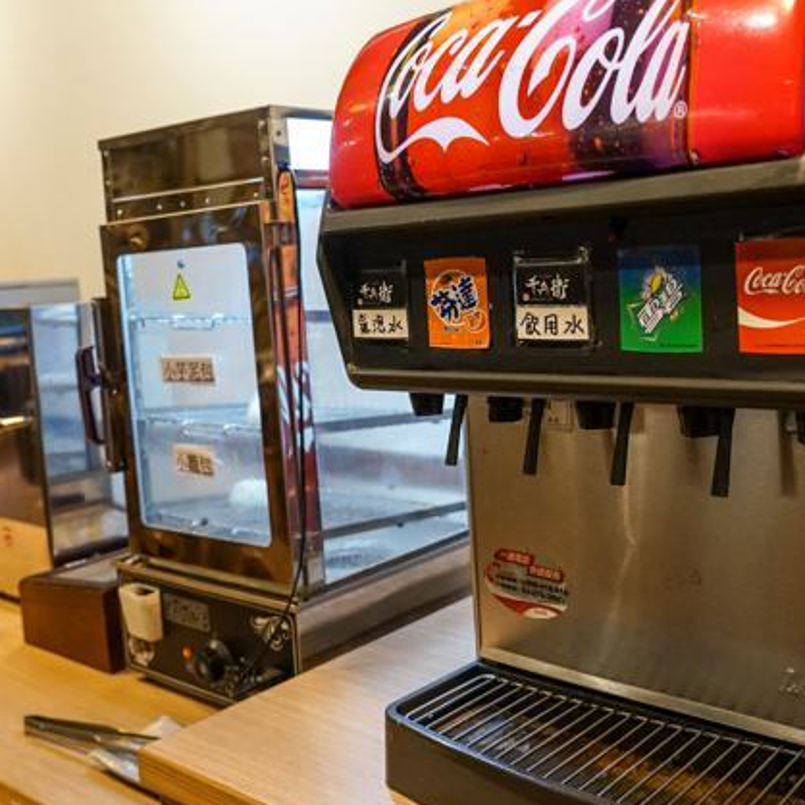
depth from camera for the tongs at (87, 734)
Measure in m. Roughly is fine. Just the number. 1.4
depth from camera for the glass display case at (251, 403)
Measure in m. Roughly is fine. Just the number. 1.5
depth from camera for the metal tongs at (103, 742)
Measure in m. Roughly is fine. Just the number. 1.4
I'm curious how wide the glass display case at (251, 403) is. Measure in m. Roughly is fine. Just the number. 0.4
